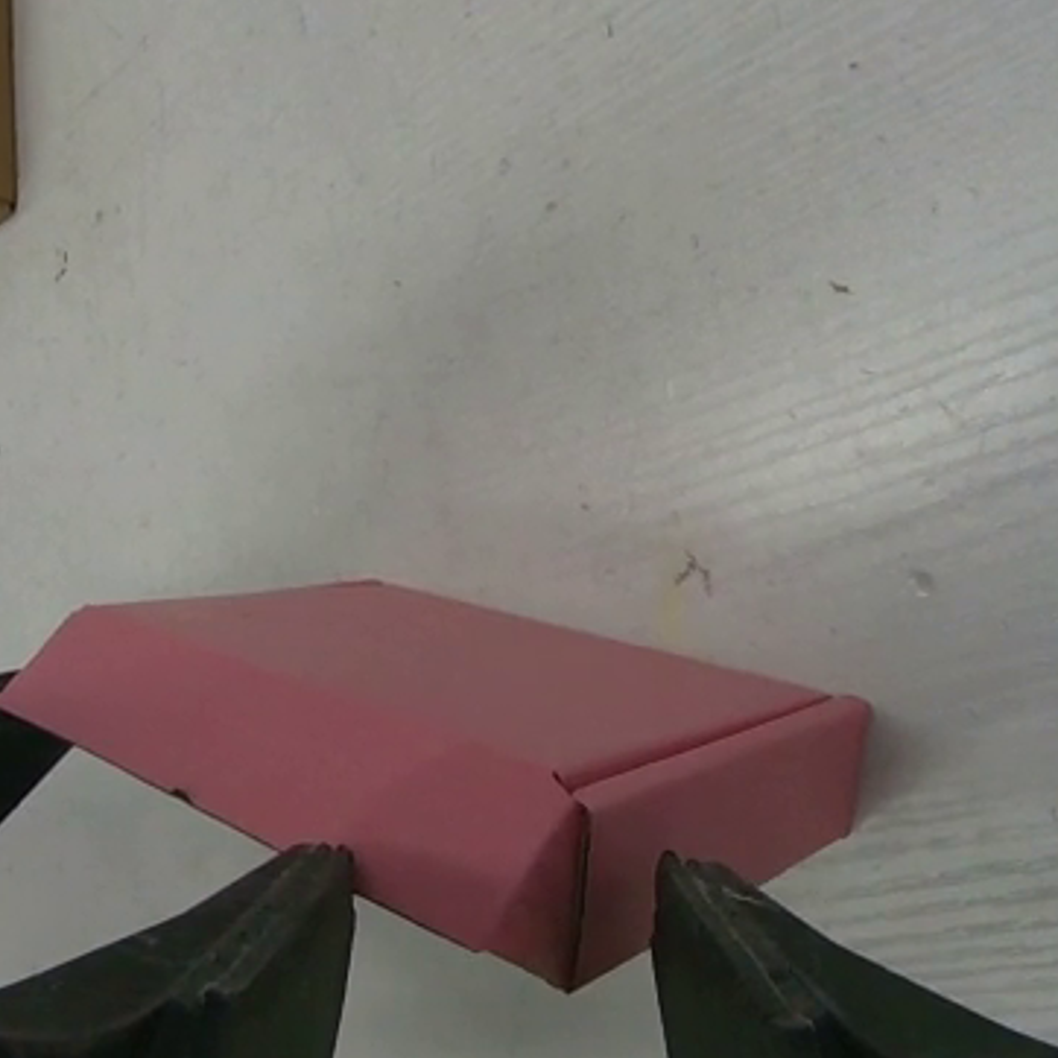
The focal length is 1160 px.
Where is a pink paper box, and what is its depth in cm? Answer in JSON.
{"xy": [507, 770], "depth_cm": 14.4}
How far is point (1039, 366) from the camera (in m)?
0.181
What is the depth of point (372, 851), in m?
0.148
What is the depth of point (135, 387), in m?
0.352
